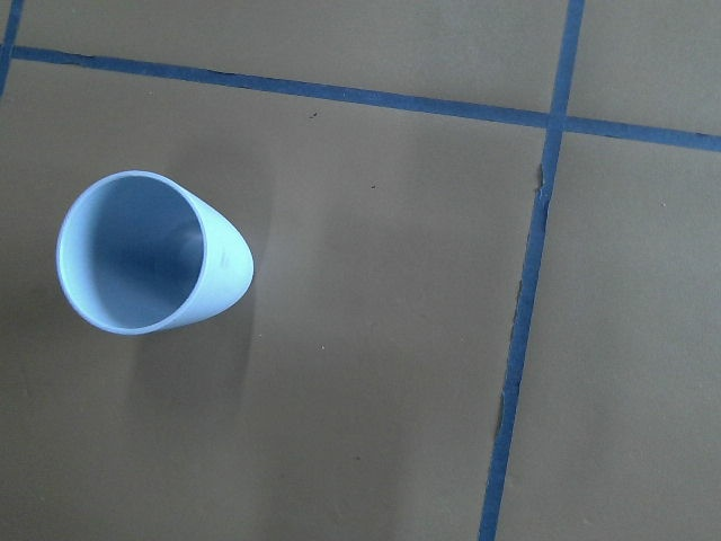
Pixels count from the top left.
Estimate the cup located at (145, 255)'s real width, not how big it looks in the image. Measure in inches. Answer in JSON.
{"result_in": 4}
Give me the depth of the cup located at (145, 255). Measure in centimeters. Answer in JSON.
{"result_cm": 33}
